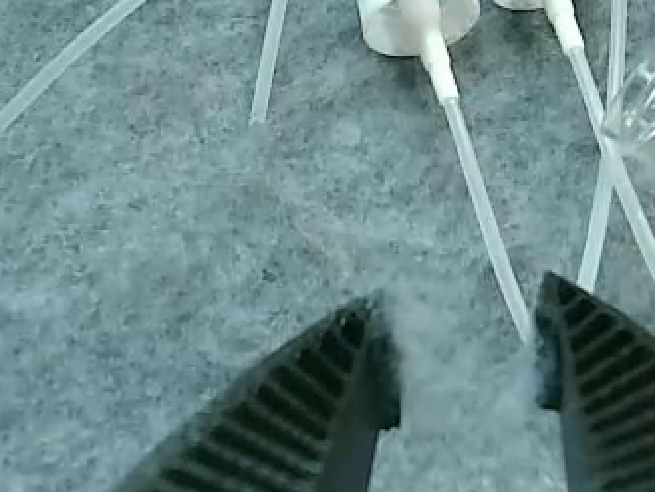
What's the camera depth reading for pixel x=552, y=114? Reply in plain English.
That's 0.165 meters.
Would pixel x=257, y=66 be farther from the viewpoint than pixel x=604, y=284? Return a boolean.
True
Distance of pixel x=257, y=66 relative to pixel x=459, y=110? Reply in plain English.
Around 0.042 meters.
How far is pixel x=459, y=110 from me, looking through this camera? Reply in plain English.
Estimated at 0.170 meters.
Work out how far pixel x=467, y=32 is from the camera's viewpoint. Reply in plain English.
It's roughly 0.173 meters from the lens.
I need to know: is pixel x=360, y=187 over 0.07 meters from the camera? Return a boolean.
True
